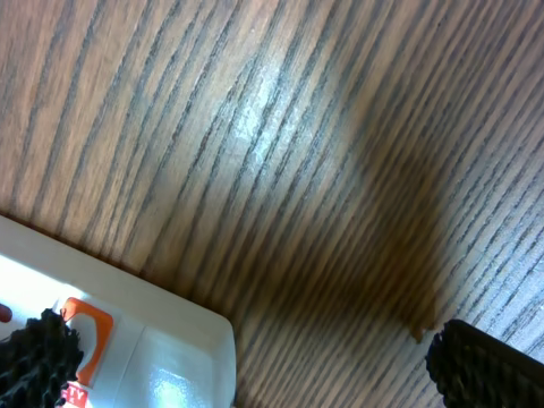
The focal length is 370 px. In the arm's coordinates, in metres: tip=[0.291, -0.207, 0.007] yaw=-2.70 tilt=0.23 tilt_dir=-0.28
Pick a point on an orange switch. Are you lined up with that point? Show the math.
Orange switch: at (76, 307)
Where the gripper would land: (273, 300)
Error right in the image ≈ -0.053 m
Error up in the image ≈ 0.003 m
Image right, in the arm's axes = (cos(yaw), sin(yaw)) = (cos(-2.70), sin(-2.70)) = (-0.904, -0.427)
Image up, in the arm's axes = (-sin(yaw), cos(yaw)) = (0.427, -0.904)
Move = error right × image right + error up × image up = -0.053 × (-0.904, -0.427) + 0.003 × (0.427, -0.904) = (0.049, 0.020) m
Goal = tip + move = (0.291, -0.207) + (0.049, 0.020) = (0.340, -0.187) m
Length of the move = √(0.049² + 0.020²) = 0.053 m
Lined up (within 0.02 m)? 0.053 ≥ 0.02, so no
